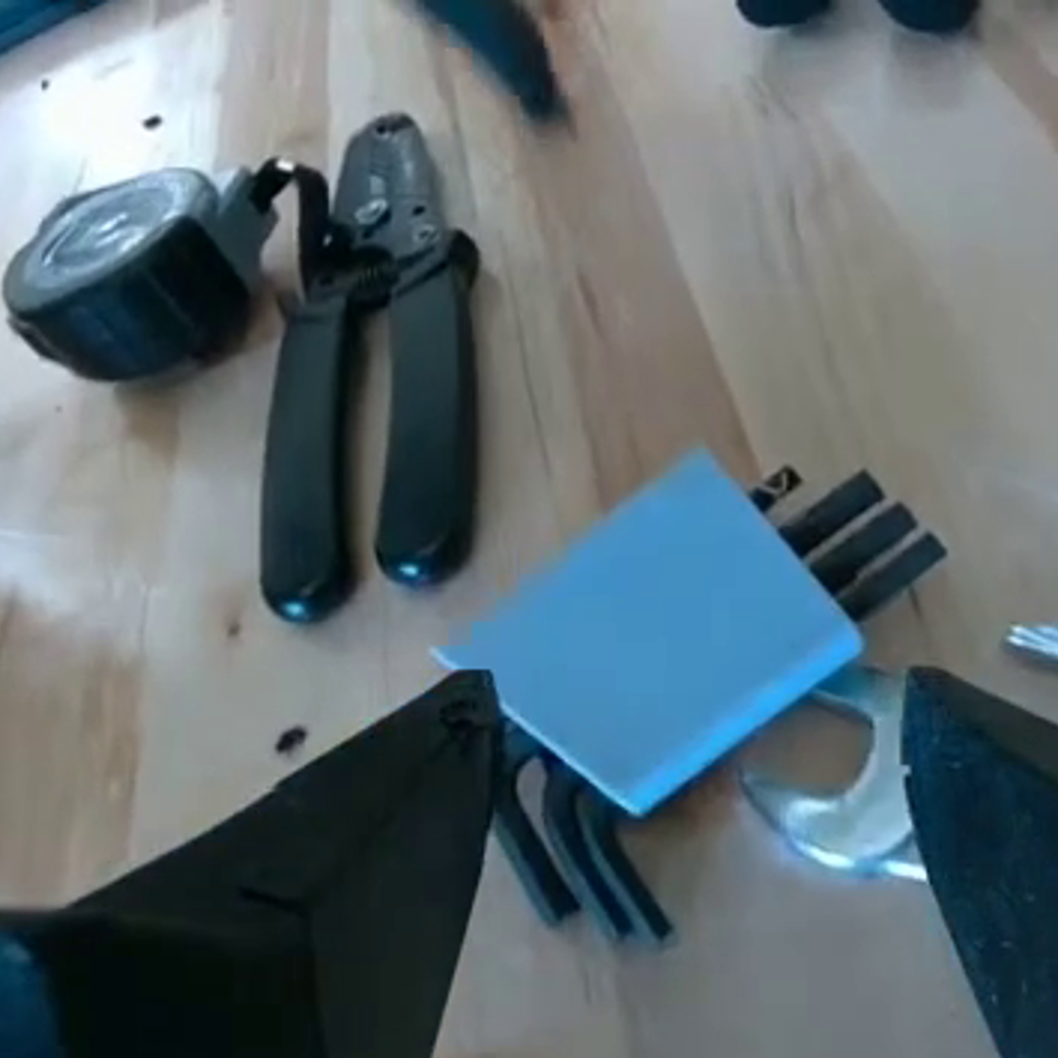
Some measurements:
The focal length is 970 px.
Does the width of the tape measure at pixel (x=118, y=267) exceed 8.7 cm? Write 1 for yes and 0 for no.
0

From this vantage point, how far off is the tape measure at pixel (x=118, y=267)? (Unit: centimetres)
22.9 cm

